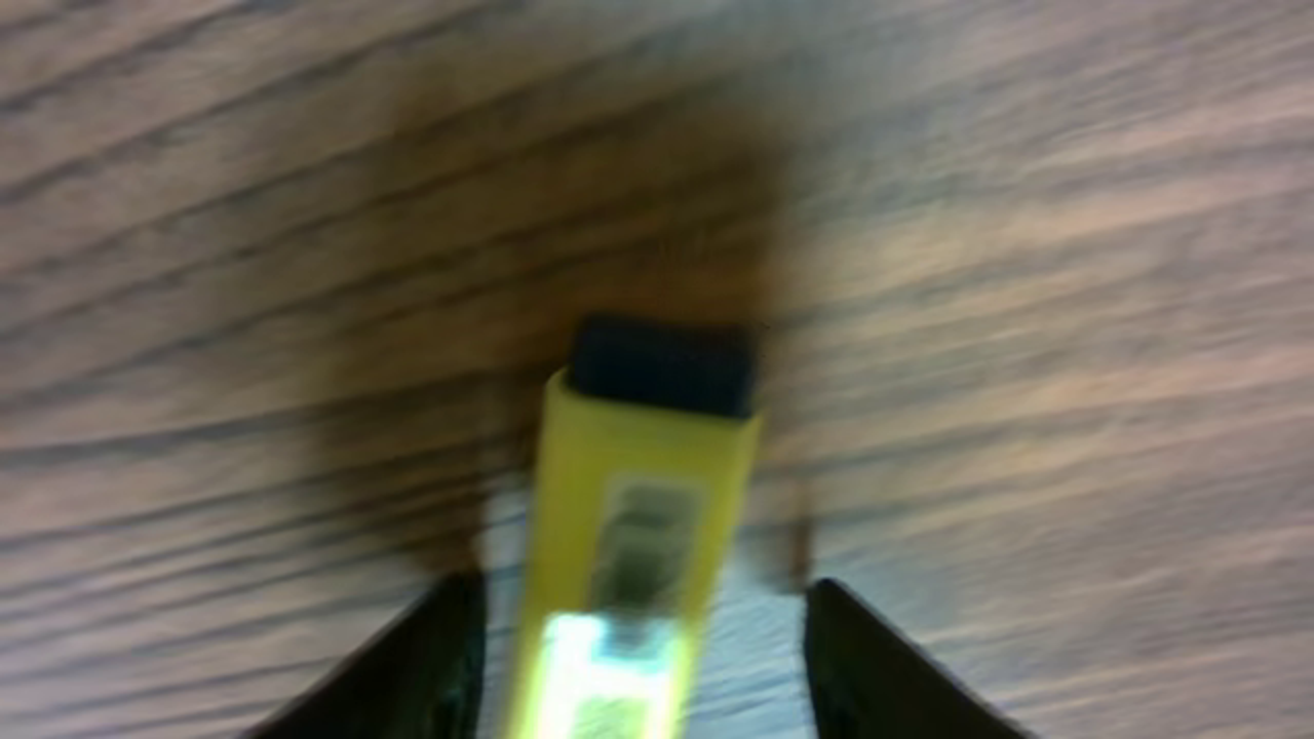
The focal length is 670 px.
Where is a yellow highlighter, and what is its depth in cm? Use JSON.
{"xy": [649, 417], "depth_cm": 7.3}
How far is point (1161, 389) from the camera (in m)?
0.10
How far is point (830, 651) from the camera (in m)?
0.08
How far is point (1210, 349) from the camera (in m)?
0.09
